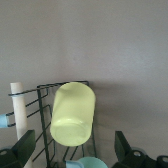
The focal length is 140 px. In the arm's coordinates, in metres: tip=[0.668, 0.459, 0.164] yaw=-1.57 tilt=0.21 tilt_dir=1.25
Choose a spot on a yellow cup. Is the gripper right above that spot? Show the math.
Yellow cup: at (73, 113)
Where the gripper would land: (79, 128)
Error right in the image ~ -0.009 m
Error up in the image ~ 0.018 m
Image right, in the arm's axes = (cos(yaw), sin(yaw)) = (cos(-1.57), sin(-1.57)) = (0.001, -1.000)
Image up, in the arm's axes = (-sin(yaw), cos(yaw)) = (1.000, 0.001)
Move = error right * image right + error up * image up = -0.009 * (0.001, -1.000) + 0.018 * (1.000, 0.001) = (0.018, 0.009) m
New position = tip + move = (0.668, 0.459) + (0.018, 0.009) = (0.686, 0.468) m
Length of the move = sqrt(0.018**2 + 0.009**2) = 0.02012 m
Lined up (within 0.02 m)? 0.02012 >= 0.02, so no
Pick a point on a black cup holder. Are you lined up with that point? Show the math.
Black cup holder: at (42, 115)
Where the gripper would land: (79, 128)
Error right in the image ~ -0.133 m
Error up in the image ~ -0.029 m (measured parallel to the ground, though from here the point appears above the landing spot)
Image right, in the arm's axes = (cos(yaw), sin(yaw)) = (cos(-1.57), sin(-1.57)) = (0.001, -1.000)
Image up, in the arm's axes = (-sin(yaw), cos(yaw)) = (1.000, 0.001)
Move = error right * image right + error up * image up = -0.133 * (0.001, -1.000) + (-0.029) * (1.000, 0.001) = (-0.029, 0.133) m
New position = tip + move = (0.668, 0.459) + (-0.029, 0.133) = (0.639, 0.592) m
Length of the move = sqrt((-0.029)**2 + 0.133**2) = 0.136 m
Lined up (within 0.02 m)? 0.136 >= 0.02, so no
